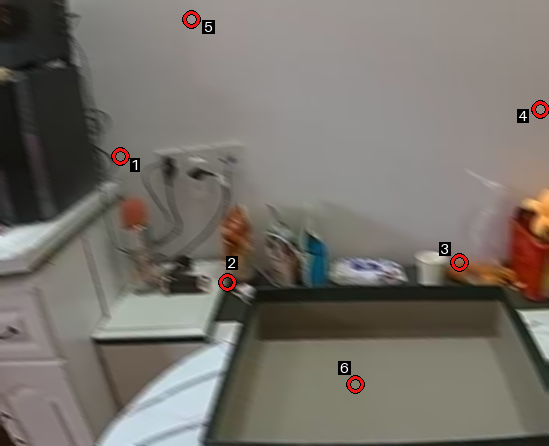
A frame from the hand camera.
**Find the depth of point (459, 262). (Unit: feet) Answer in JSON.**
{"answer_ft": 4.1}

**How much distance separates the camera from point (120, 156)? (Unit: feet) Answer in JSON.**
{"answer_ft": 4.4}

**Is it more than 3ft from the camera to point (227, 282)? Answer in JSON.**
{"answer": true}

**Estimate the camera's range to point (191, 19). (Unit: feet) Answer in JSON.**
{"answer_ft": 3.9}

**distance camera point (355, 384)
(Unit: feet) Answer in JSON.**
{"answer_ft": 1.4}

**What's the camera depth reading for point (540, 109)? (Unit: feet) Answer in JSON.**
{"answer_ft": 3.8}

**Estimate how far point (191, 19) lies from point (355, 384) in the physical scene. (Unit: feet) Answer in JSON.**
{"answer_ft": 3.6}

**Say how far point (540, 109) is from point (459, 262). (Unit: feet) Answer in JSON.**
{"answer_ft": 1.7}

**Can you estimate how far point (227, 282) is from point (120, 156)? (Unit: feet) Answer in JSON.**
{"answer_ft": 1.6}

